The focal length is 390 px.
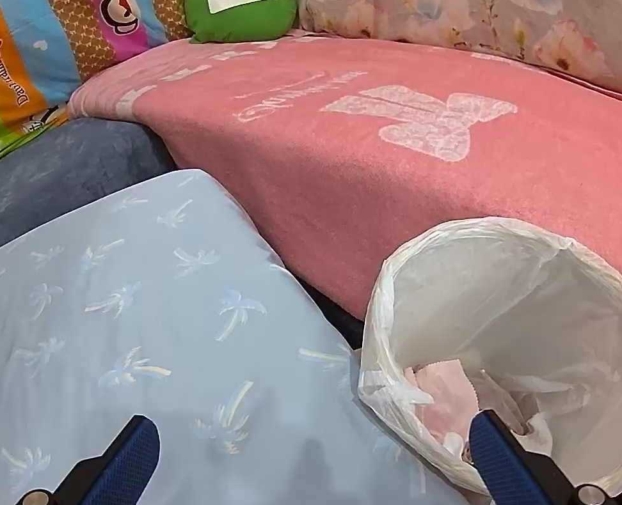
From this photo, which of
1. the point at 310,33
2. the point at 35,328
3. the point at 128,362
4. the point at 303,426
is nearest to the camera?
the point at 303,426

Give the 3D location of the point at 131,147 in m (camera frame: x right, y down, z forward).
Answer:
(-0.357, -0.219, 0.715)

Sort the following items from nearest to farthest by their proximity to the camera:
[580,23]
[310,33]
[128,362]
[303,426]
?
[303,426] < [128,362] < [580,23] < [310,33]

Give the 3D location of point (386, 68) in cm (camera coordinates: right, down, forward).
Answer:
(14.6, -36.7, 70.6)

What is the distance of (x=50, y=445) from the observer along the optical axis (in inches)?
8.36

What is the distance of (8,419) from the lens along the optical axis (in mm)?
227

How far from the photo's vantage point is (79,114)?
87.9cm

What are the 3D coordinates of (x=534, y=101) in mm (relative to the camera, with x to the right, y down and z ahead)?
(379, -272, 565)

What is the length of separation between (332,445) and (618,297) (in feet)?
0.90

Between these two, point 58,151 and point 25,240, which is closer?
point 25,240

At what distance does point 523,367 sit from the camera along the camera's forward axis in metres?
0.39

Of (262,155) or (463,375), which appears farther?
(262,155)

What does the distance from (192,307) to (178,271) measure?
53mm

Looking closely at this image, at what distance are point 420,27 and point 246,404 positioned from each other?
1034 mm

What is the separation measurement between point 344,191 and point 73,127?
2.544 feet

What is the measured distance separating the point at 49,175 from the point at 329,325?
25.60 inches

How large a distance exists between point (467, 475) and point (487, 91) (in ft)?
2.02

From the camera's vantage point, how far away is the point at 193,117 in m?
0.60

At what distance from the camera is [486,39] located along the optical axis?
81.6cm

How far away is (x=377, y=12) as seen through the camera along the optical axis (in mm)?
972

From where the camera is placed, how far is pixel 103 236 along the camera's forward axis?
0.41 metres

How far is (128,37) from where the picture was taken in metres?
0.94

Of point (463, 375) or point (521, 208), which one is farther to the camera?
point (463, 375)
